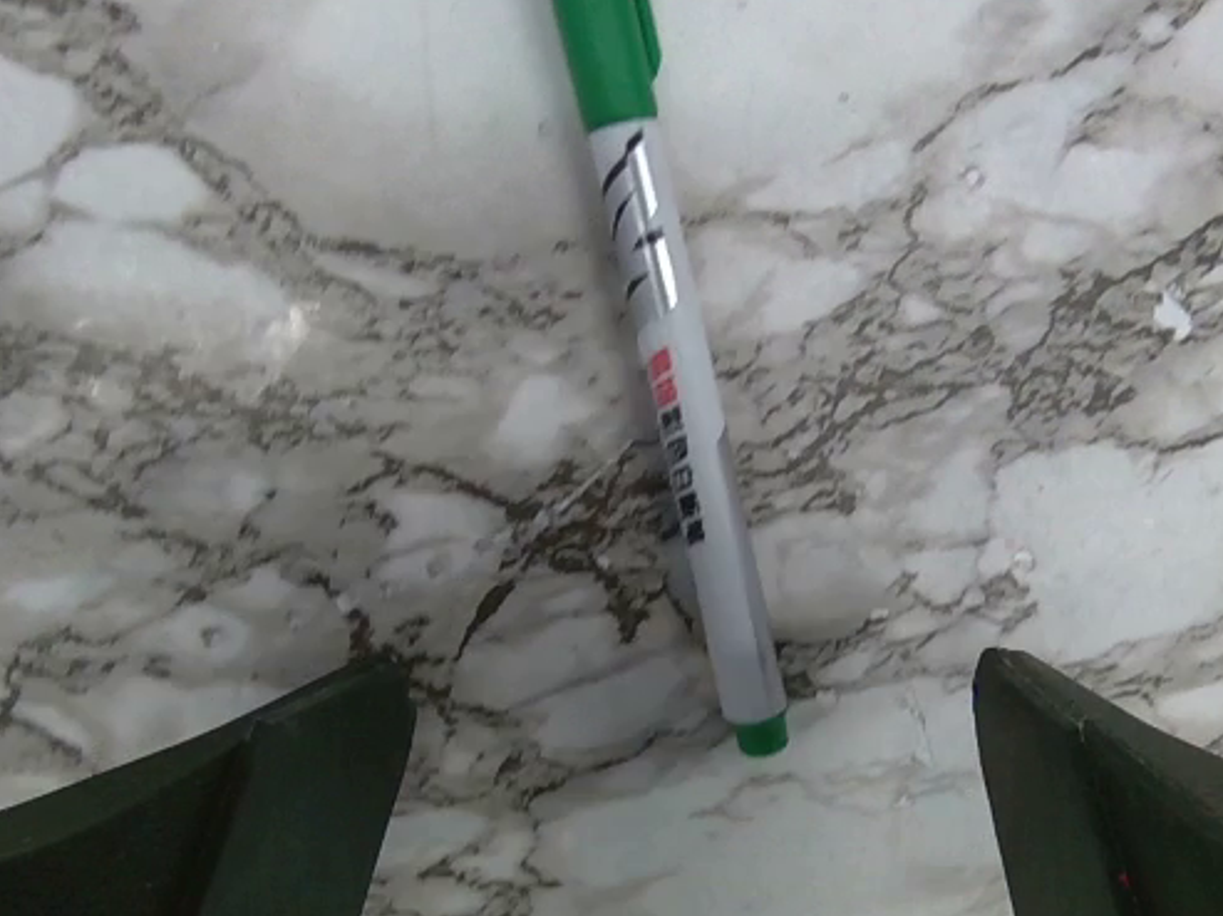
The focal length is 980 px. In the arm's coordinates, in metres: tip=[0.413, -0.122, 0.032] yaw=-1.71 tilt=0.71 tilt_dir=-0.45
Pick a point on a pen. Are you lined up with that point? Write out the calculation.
Pen: pixel (586, 16)
Spot straight below the gripper: (670, 645)
Error right in the picture ~ -0.012 m
Error up in the picture ~ 0.091 m
Picture right, in the arm's axes = (cos(yaw), sin(yaw)) = (cos(-1.71), sin(-1.71)) = (-0.139, -0.990)
Picture up, in the arm's axes = (-sin(yaw), cos(yaw)) = (0.990, -0.139)
Move = error right * picture right + error up * picture up = -0.012 * (-0.139, -0.990) + 0.091 * (0.990, -0.139) = (0.092, -0.001) m
New position = tip + move = (0.413, -0.122) + (0.092, -0.001) = (0.505, -0.123) m
Distance to move = sqrt(0.092**2 + (-0.001)**2) = 0.092 m
Lined up (within 0.02 m)? 0.092 >= 0.02, so no
